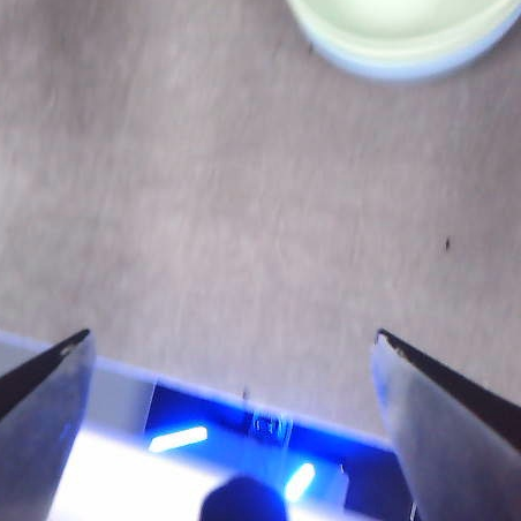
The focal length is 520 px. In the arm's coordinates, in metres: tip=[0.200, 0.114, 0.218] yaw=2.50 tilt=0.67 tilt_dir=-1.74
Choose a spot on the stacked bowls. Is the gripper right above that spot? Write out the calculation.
Stacked bowls: at (410, 14)
Where the gripper would land: (345, 351)
Error right in the image ≈ 0.050 m
Error up in the image ≈ 0.210 m
Image right, in the arm's axes = (cos(yaw), sin(yaw)) = (cos(2.50), sin(2.50)) = (-0.801, 0.598)
Image up, in the arm's axes = (-sin(yaw), cos(yaw)) = (-0.598, -0.801)
Move = error right * image right + error up * image up = 0.050 * (-0.801, 0.598) + 0.210 * (-0.598, -0.801) = (-0.166, -0.138) m
New position = tip + move = (0.200, 0.114) + (-0.166, -0.138) = (0.034, -0.024) m
Length of the move = sqrt((-0.166)^2 + (-0.138)^2) = 0.216 m
Lined up (within 0.02 m)? 0.216 >= 0.02, so no
